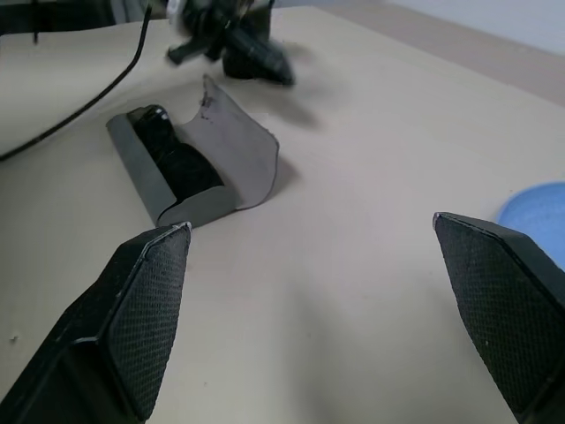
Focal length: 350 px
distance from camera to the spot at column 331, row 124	14.3 in
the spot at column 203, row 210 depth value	10.1 in
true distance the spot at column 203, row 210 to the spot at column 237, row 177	2.1 in
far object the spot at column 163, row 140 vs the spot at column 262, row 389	the spot at column 163, row 140
